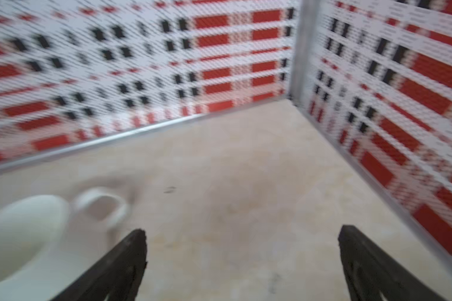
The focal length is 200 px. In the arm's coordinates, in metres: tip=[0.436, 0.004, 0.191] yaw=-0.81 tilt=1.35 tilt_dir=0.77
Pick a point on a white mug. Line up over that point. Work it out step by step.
White mug: pixel (29, 251)
Going straight down, the gripper lands: below the image
Error right in the image ≈ -0.233 m
Error up in the image ≈ 0.050 m
Image right, in the arm's axes = (cos(yaw), sin(yaw)) = (cos(-0.81), sin(-0.81)) = (0.689, -0.724)
Image up, in the arm's axes = (-sin(yaw), cos(yaw)) = (0.724, 0.689)
Move = error right × image right + error up × image up = -0.233 × (0.689, -0.724) + 0.050 × (0.724, 0.689) = (-0.124, 0.203) m
New position = tip + move = (0.436, 0.004) + (-0.124, 0.203) = (0.312, 0.207) m
Length of the move = √((-0.124)² + 0.203²) = 0.238 m
Lined up already (within 0.02 m)? 0.238 ≥ 0.02, so no
